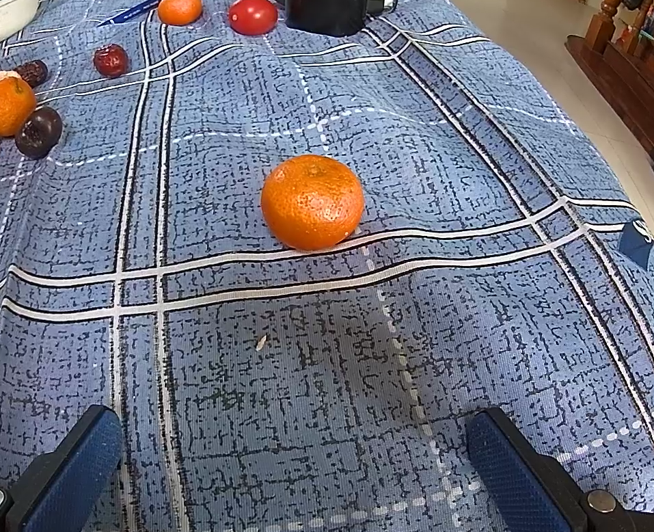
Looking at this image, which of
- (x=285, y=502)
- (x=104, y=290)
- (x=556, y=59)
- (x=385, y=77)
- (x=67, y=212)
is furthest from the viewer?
(x=556, y=59)

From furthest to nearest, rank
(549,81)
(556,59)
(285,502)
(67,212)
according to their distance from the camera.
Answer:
(556,59) → (549,81) → (67,212) → (285,502)

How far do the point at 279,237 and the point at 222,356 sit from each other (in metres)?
0.043

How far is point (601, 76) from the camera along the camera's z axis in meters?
1.973

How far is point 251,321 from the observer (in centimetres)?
12.7

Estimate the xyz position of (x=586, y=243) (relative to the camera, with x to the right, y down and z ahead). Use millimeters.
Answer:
(97, -9, 135)

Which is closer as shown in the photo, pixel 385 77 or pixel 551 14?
pixel 385 77

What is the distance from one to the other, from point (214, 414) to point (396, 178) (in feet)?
0.370

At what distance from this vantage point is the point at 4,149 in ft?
0.579

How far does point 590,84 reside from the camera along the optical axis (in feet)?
6.557

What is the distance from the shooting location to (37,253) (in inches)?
5.36

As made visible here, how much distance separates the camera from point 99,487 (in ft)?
0.268

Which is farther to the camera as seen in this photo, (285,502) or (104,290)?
(104,290)

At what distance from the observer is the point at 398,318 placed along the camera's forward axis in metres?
0.129

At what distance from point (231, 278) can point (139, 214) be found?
51mm

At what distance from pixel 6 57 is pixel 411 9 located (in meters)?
0.333

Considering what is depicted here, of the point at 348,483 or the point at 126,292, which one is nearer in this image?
the point at 348,483

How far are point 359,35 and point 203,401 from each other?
0.244 metres

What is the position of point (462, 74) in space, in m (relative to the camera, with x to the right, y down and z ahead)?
(0.077, -0.106, 0.208)

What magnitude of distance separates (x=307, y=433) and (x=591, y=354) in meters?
0.091

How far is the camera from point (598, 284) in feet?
0.414

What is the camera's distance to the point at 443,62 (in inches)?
8.39

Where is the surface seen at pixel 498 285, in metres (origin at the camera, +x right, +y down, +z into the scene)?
(0.058, 0.006, 0.132)
